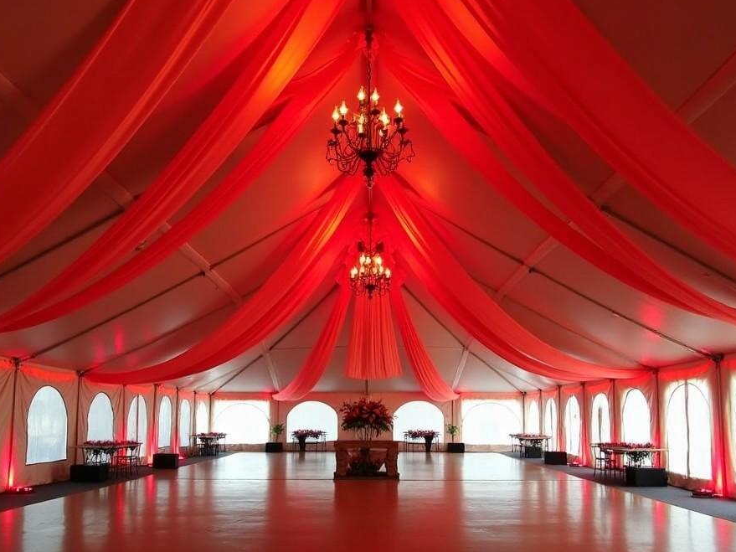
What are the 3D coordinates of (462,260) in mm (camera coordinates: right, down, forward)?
(1775, -296, 12313)

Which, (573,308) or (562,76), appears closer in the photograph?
(562,76)

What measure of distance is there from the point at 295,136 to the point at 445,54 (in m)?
2.47

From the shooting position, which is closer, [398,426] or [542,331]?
[542,331]

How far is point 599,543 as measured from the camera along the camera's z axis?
633 cm

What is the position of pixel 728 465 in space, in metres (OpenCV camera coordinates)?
(6.04, 3.17, 10.92)

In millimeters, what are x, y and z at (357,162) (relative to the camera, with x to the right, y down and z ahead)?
(-109, -1227, 7105)

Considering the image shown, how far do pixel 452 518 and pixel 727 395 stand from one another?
5.99 m

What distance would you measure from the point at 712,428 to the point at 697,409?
0.85 metres

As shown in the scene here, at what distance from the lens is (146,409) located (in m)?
17.5

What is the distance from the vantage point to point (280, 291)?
9587mm

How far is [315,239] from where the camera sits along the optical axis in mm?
9630

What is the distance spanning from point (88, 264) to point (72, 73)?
6.41 ft

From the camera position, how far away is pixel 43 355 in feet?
37.8

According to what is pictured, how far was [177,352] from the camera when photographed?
566 inches

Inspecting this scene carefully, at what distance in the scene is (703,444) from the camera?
12004 millimetres

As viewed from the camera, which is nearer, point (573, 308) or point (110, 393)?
point (573, 308)

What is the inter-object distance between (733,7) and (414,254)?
266 inches

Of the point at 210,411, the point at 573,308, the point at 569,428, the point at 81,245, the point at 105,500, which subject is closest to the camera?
the point at 81,245

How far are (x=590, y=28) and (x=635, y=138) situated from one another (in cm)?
80

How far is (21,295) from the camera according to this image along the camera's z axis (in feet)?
27.4

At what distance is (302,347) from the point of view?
18.9 m

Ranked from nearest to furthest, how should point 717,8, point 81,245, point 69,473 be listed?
point 717,8
point 81,245
point 69,473
